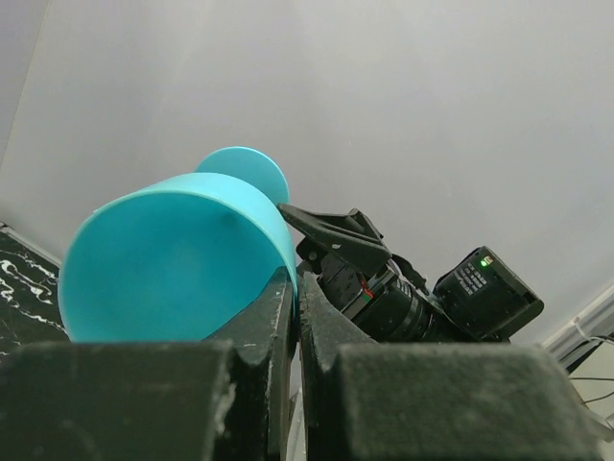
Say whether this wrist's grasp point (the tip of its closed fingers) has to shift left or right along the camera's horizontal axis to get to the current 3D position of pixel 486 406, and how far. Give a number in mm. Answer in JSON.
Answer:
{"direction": "right", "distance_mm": 17}

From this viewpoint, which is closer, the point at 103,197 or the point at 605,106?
the point at 605,106

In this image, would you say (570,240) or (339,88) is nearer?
(339,88)

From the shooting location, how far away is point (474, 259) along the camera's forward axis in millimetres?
301

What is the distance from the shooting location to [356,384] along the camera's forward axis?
32 mm

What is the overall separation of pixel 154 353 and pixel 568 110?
0.645 meters

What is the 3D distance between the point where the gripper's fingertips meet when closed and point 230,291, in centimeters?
4.2

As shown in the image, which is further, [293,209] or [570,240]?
[570,240]

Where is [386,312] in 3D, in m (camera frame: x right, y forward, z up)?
(0.063, 0.276, -0.058)

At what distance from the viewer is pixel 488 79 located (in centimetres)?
51.5

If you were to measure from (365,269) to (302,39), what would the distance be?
415 mm

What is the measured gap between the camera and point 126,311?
15.3 cm

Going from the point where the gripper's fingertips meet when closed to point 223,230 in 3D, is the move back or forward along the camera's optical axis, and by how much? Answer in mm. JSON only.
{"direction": "forward", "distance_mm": 27}

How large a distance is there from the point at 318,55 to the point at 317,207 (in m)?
0.231

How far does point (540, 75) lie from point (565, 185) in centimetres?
16.8

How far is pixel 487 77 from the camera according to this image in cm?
51.4

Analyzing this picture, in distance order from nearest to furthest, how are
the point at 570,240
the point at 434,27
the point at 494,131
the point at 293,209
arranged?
the point at 293,209, the point at 434,27, the point at 494,131, the point at 570,240

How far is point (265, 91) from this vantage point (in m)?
0.569

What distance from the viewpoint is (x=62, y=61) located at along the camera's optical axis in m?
0.626

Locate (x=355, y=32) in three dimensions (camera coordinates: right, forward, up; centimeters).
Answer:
(7.7, 51.7, 27.8)

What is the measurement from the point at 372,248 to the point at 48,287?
650mm

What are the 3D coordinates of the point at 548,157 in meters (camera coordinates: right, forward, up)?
(0.364, 0.545, 0.111)

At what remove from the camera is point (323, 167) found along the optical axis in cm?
59.7

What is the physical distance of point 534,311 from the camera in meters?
0.297

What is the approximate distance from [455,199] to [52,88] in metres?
0.706

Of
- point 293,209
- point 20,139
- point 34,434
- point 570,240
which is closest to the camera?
point 34,434

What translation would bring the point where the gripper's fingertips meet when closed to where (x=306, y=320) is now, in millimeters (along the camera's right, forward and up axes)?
(3, -54, -3)
